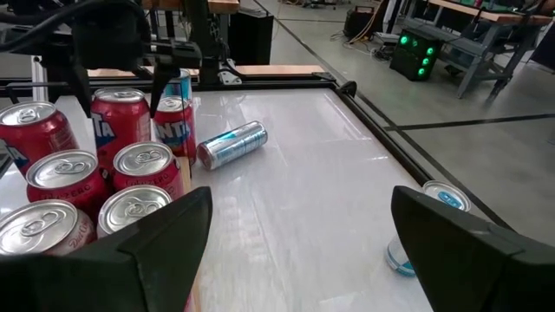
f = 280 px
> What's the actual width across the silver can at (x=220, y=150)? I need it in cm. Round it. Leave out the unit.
5
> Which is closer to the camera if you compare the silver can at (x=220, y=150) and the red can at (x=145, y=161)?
red can
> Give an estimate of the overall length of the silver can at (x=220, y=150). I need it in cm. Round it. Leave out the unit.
14
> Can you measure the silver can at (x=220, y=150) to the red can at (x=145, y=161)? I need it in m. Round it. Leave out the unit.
0.23
